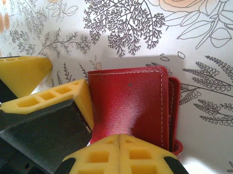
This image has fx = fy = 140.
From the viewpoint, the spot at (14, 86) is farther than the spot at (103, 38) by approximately 4.0 cm.
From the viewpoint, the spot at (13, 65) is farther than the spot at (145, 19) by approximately 5.8 cm.
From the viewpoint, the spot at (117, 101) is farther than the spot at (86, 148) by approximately 2.3 cm.
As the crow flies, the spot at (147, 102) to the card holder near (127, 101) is 1.4 cm.
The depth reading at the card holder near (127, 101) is 9.0 cm.
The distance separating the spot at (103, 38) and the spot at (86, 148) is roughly 9.0 cm.
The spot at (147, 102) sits 8.1 cm from the camera.
